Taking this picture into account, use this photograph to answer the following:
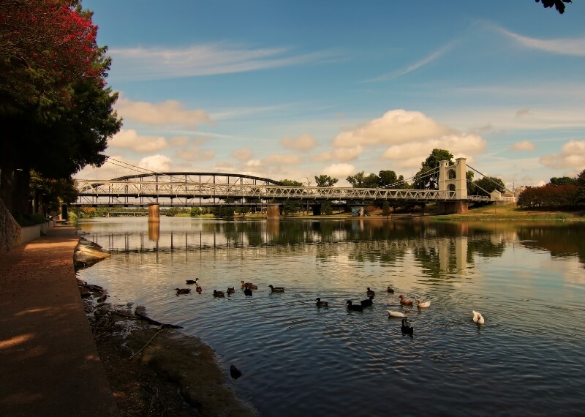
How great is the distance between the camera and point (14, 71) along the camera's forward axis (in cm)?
1991

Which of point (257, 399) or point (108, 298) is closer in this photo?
point (257, 399)

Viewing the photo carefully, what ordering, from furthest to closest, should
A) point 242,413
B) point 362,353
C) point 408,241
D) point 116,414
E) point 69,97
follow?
point 408,241, point 69,97, point 362,353, point 242,413, point 116,414

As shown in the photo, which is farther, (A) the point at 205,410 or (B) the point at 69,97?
(B) the point at 69,97

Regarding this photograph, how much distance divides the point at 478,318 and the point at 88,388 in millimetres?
13628

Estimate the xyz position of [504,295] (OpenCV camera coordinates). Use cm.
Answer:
(1048, 431, 2130)

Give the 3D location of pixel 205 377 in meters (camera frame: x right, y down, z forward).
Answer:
(-2.26, 4.36, 11.16)

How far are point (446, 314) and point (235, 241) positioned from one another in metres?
47.4

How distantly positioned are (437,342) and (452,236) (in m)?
51.4

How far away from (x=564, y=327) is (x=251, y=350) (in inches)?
453

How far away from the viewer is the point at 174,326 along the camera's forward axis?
15711 mm

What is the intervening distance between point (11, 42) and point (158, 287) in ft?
46.5

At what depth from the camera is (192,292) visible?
76.3 feet

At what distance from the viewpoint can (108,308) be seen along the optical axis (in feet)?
60.9

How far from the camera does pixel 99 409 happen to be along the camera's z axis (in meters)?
7.09

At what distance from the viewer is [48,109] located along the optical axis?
30.6m

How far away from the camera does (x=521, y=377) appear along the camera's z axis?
1141 centimetres

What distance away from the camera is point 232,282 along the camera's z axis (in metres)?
26.9

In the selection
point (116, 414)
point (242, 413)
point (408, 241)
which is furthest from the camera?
point (408, 241)

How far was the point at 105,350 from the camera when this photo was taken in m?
12.4

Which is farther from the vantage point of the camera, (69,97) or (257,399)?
(69,97)

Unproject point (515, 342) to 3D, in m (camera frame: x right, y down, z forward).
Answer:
(7.31, 4.39, 14.13)

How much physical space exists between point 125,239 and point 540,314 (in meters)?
61.6
